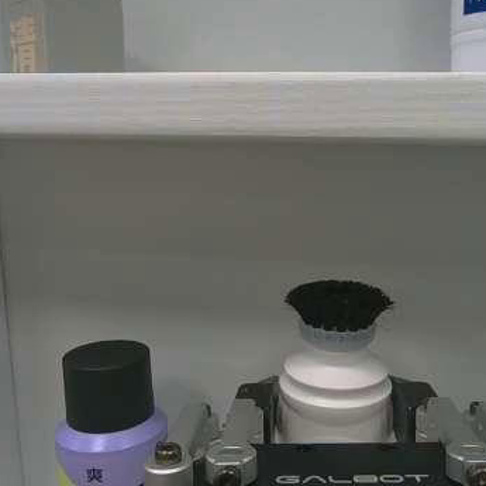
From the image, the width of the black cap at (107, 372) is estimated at 3.2 cm.
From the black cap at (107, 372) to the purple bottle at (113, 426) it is 2.2 cm.
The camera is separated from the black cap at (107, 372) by 20.8 cm.
